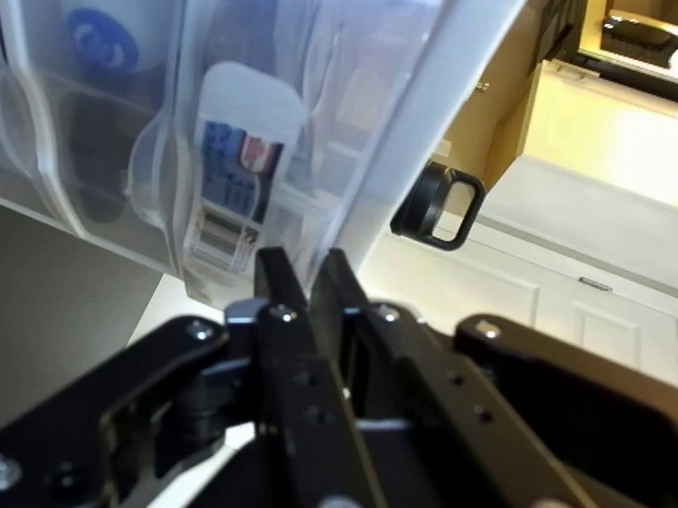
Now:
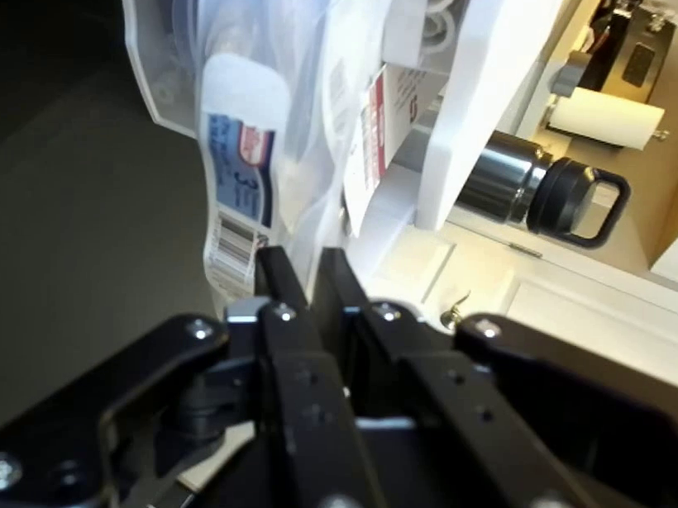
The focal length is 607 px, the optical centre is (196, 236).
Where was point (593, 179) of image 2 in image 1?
[451, 180]
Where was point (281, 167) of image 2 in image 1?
moved
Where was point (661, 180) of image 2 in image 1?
[481, 127]
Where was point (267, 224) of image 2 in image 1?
moved
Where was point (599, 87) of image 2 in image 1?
hidden
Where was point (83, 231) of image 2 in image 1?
out of view
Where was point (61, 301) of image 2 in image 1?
out of view
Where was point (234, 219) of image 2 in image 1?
moved
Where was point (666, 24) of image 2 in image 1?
out of view
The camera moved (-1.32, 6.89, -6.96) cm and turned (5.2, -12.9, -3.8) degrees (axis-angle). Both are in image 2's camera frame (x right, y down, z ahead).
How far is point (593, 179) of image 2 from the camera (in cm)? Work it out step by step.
Match in image 1: (451, 180)
Lens distortion: small
Corrected for the turn = (451, 180) rotated by (-5.2, 12.9, 3.8) degrees = (633, 256)
Parallax in y = 256 - 179 = 77 px
Pixels from centre = 256 - 236 = 20 px
Depth = (focal length · move down - pixels from centre · move ahead) / parallax = (607 · 6.89 - 20 · (-6.96)) / 77 = (4182.23 - (-139.2)) / 77 = 4321.43 / 77 = 56.1 cm
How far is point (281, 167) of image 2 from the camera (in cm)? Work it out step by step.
Match in image 1: it moved, so can't triangulate
Depth ≈ 14.9 cm
